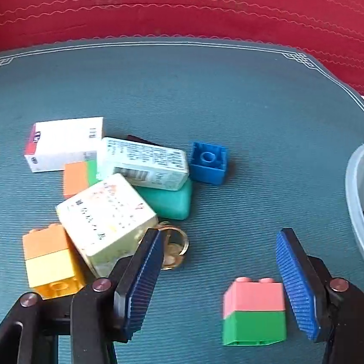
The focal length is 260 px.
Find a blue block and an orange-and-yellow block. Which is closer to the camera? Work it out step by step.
Blue block: pixel (208, 162), depth ≈ 22.4 cm
Orange-and-yellow block: pixel (51, 262), depth ≈ 12.6 cm
Comparison: 12.6 < 22.4
Closer to the camera: orange-and-yellow block
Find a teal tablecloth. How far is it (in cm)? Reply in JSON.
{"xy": [154, 88], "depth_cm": 33.2}
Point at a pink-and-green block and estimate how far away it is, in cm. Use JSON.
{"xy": [254, 310], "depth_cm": 13.2}
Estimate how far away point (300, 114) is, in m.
0.355
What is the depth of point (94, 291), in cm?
7.0
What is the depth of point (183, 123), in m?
0.289
